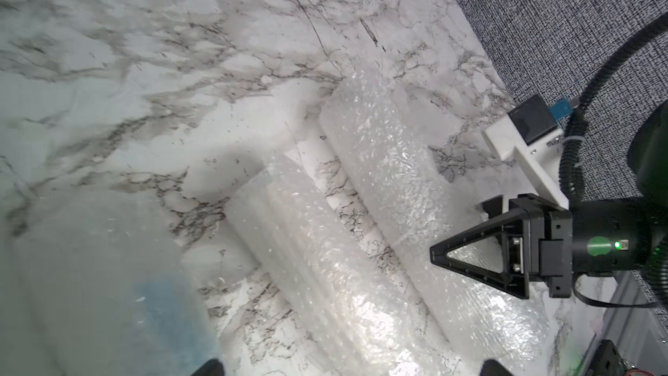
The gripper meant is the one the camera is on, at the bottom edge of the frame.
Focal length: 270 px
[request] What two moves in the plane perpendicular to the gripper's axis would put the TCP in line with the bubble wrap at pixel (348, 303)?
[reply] 1 mm right, then 51 mm down
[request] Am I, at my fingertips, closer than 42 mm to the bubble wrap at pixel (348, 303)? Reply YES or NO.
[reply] NO
